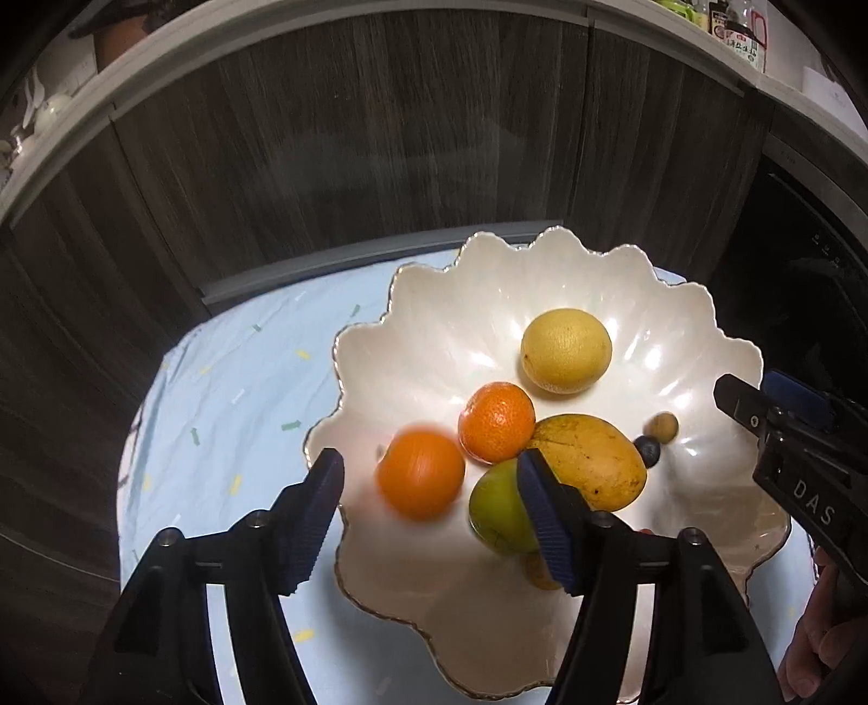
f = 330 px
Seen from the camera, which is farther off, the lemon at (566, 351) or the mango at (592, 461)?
That's the lemon.
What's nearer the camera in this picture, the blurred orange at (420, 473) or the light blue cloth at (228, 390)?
That's the blurred orange.
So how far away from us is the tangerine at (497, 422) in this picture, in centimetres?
16.8 centimetres.
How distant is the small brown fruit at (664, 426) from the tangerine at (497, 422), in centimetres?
roughly 12.1 centimetres
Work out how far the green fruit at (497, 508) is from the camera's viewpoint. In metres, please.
Its depth is about 0.140 metres.
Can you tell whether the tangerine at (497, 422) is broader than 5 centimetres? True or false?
False.
